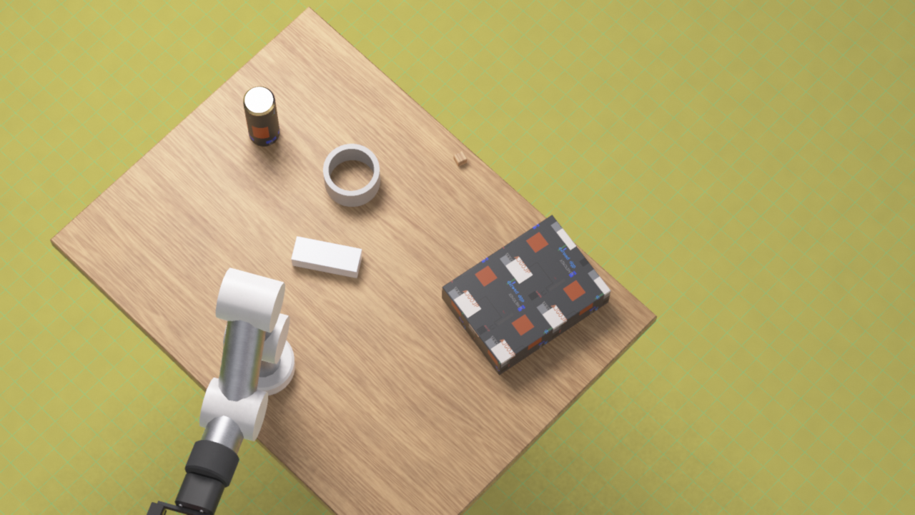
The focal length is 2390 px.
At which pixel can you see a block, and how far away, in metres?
(327, 257), 3.913 metres

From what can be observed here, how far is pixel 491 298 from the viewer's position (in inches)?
152.00

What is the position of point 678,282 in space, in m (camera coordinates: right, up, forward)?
(0.446, -0.050, 4.826)

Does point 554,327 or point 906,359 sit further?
point 906,359

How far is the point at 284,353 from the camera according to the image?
3847 millimetres

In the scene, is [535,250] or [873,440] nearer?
[535,250]

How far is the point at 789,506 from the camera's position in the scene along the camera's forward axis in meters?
4.661

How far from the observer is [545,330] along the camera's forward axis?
3842 mm

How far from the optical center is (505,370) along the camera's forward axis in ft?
12.702

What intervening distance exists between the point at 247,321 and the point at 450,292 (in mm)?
426

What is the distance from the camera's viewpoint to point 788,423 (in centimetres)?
472.2

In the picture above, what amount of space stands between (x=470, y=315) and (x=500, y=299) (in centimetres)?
5.6

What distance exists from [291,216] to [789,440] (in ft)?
4.144

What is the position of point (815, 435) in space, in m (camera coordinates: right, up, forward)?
(0.707, -0.352, 4.713)

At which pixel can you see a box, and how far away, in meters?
(525, 295), 3.864 meters

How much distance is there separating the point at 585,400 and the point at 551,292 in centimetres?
90.4

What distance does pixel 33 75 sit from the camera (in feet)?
16.337

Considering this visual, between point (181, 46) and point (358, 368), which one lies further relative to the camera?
point (181, 46)

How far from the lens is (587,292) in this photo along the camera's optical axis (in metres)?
3.866
